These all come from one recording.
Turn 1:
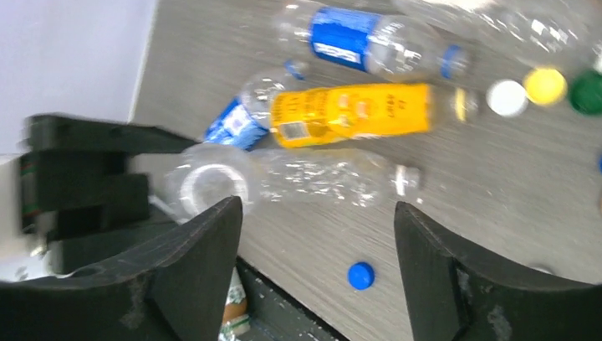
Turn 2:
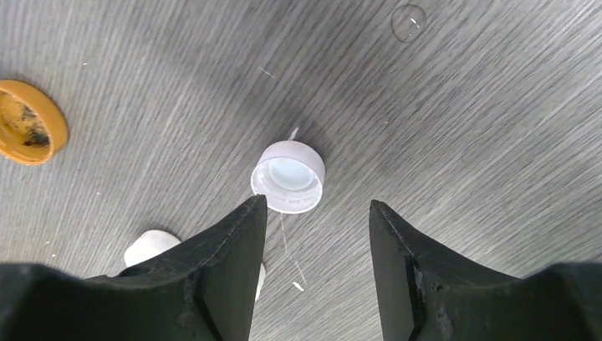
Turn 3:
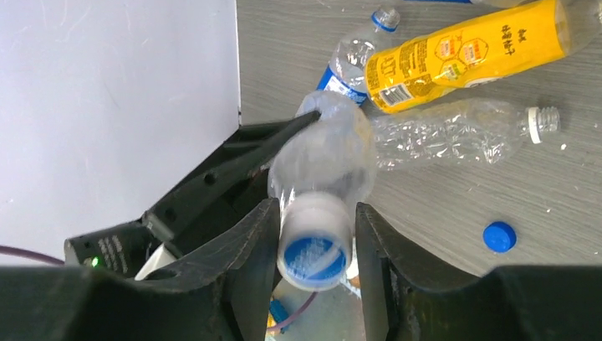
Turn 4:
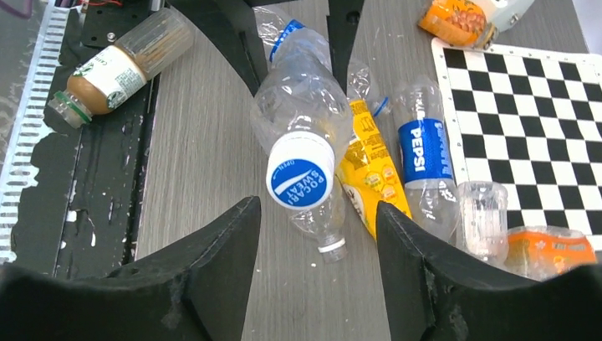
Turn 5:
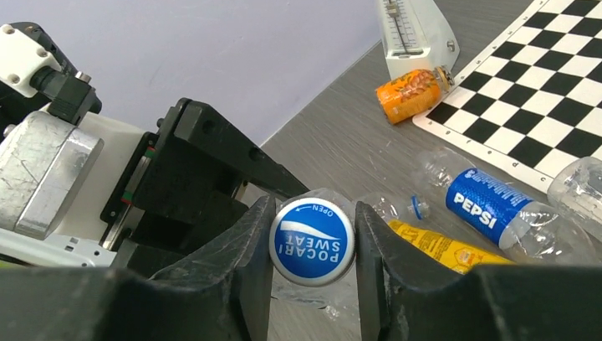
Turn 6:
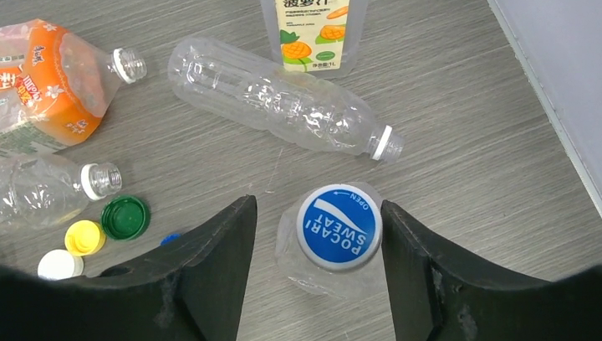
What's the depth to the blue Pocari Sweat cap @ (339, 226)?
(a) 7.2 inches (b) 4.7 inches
b
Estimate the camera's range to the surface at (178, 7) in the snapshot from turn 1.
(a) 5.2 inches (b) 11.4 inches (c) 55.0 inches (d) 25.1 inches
d
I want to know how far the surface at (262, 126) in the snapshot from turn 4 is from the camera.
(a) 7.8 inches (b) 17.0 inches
a
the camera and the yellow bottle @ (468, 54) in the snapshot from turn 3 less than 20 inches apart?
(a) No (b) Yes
b
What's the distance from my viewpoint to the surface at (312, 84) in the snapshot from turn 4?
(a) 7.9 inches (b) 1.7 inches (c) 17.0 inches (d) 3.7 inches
a
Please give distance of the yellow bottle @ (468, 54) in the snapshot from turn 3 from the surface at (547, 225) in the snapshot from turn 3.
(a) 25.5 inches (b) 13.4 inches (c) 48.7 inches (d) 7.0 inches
d
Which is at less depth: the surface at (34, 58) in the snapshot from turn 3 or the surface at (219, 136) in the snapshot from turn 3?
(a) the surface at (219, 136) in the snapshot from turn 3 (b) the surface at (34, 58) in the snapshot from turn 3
b
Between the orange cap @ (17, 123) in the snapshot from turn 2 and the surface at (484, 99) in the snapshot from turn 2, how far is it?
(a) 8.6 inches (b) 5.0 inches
a
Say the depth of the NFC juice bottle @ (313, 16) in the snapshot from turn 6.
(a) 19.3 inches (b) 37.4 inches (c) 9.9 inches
c
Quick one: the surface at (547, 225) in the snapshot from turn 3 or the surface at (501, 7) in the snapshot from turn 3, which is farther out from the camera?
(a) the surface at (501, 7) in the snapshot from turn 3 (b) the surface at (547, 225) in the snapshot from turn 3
b
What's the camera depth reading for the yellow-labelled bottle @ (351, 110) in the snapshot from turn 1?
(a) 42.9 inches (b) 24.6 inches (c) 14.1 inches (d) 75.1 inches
c
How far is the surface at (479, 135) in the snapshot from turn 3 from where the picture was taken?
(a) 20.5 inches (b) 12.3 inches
b
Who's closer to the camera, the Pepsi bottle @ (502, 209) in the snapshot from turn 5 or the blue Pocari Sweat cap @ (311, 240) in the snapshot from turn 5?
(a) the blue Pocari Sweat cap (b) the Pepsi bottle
a
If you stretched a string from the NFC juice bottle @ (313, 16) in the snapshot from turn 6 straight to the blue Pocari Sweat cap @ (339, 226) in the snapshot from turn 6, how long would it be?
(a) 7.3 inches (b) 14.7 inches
a
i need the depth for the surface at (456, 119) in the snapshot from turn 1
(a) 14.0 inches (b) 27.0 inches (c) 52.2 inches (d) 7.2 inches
a
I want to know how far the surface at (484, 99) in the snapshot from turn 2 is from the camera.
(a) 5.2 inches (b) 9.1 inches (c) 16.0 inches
a
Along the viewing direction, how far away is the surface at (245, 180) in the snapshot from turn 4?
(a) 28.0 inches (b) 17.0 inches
b
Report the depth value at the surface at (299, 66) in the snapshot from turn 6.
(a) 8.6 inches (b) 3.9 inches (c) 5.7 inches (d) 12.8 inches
d
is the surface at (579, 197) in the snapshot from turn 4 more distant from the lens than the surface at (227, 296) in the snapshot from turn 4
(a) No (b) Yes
b
